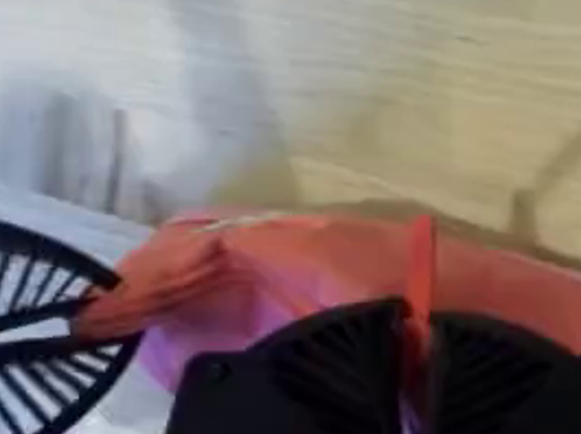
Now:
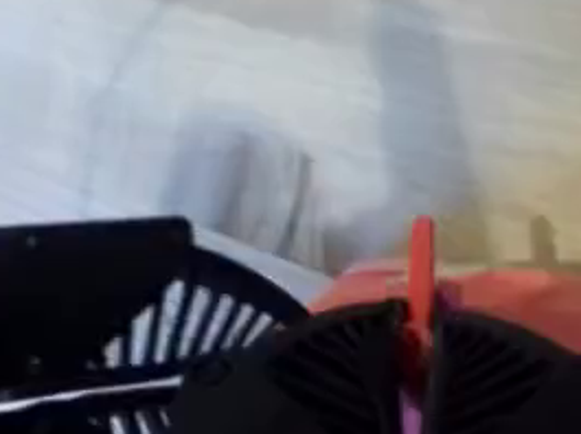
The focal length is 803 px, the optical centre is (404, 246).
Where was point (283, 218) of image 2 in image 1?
[105, 174]
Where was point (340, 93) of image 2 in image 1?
[142, 47]
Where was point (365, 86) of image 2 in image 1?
[163, 39]
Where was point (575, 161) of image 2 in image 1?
[360, 97]
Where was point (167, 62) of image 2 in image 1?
out of view
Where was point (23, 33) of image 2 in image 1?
out of view
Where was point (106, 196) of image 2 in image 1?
out of view
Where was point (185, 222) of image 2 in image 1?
out of view
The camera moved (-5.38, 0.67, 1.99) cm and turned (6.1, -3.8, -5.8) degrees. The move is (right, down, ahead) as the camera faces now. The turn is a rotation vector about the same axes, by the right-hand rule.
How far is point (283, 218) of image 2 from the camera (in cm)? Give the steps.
In image 1: (105, 174)
Lens distortion: small
Without the rotation = (105, 174) rotated by (-6.1, 3.8, 5.8) degrees = (170, 234)
Parallax in x = 170 − 283 = -113 px
Pixels from centre = 170 − 404 = -234 px
Depth = (focal length × move right − pixels from centre × move ahead) ÷ parallax = (803 × (-5.38) − (-234) × 1.99) ÷ (-113) = (-4320.14 − (-465.66)) ÷ (-113) = -3854.48 ÷ (-113) = 34.1 cm
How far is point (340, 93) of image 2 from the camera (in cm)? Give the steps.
In image 1: (142, 47)
Lens distortion: small
Without the rotation = (142, 47) rotated by (-6.1, 3.8, 5.8) degrees = (221, 117)
Parallax in x = 221 − 340 = -119 px
Pixels from centre = 221 − 404 = -183 px
Depth = (focal length × move right − pixels from centre × move ahead) ÷ parallax = (803 × (-5.38) − (-183) × 1.99) ÷ (-119) = (-4320.14 − (-364.17)) ÷ (-119) = -3955.97 ÷ (-119) = 33.2 cm
